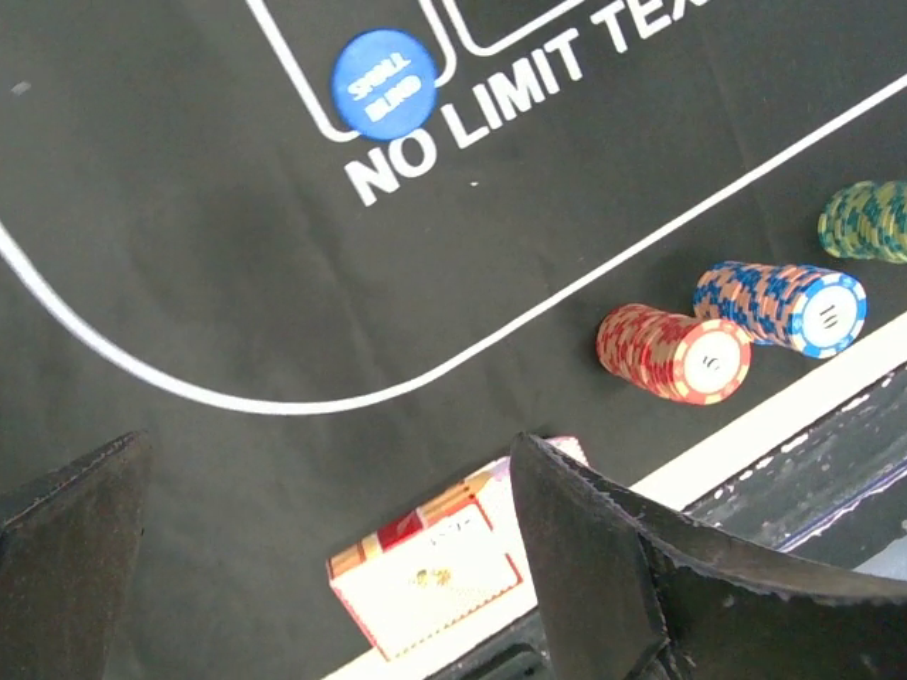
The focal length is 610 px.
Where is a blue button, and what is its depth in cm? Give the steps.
Location: (386, 70)
Edge pixels: (332, 84), (435, 84)
Size in the image = 435 - 332 = 103 px
True size ≈ 4.9 cm
Depth = focal length * true size / size in the image = 610 * 4.9 / 103 = 29.0 cm
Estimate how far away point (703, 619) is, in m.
0.069
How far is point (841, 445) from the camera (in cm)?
38.0
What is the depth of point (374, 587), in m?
0.324
